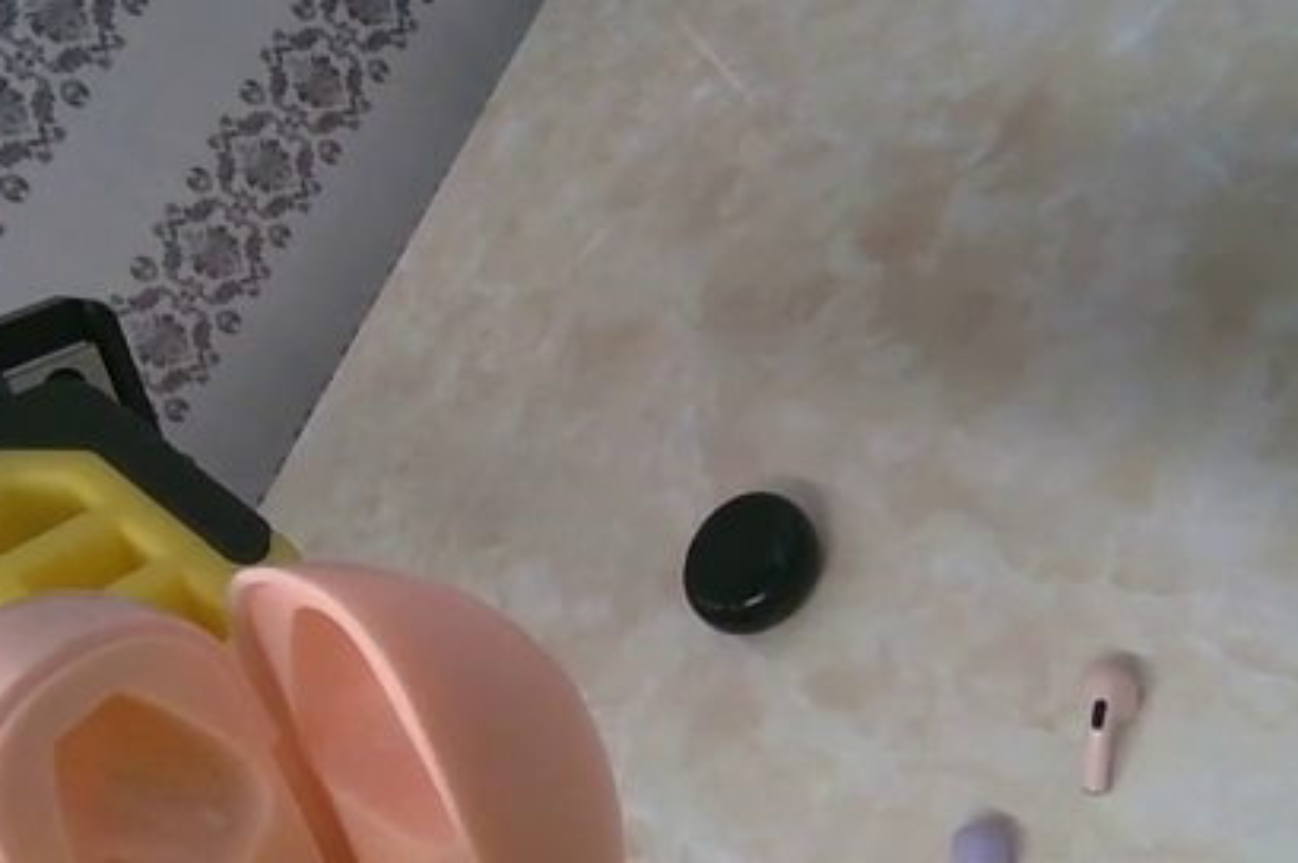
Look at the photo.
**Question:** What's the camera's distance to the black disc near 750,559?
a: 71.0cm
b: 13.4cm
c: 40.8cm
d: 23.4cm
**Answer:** c: 40.8cm

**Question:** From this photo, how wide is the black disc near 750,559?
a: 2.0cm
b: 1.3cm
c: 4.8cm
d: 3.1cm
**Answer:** c: 4.8cm

